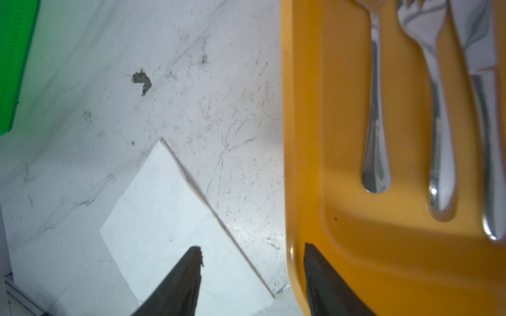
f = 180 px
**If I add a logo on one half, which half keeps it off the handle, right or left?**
left

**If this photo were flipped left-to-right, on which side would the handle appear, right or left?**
left

